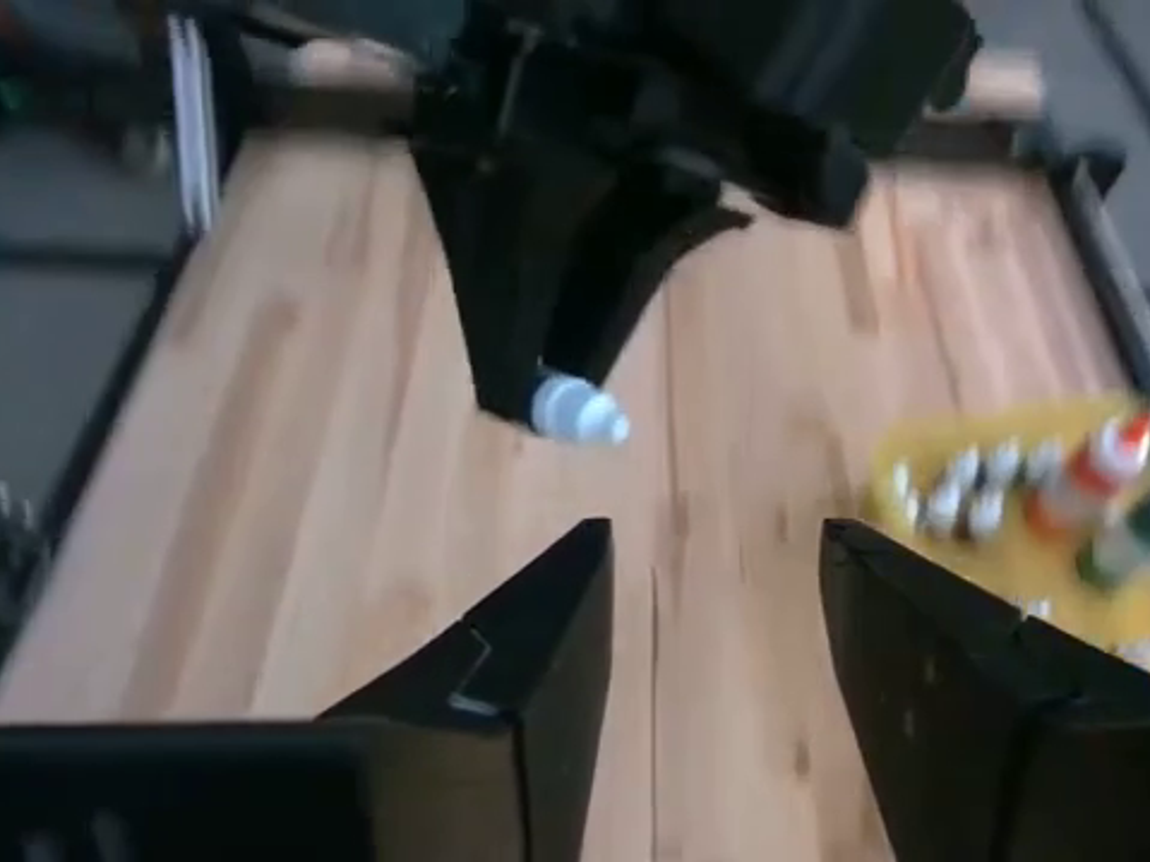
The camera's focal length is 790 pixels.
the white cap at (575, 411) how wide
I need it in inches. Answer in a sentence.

It measures about 0.6 inches.

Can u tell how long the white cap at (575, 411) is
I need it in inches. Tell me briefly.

Around 1.0 inches, longest side.

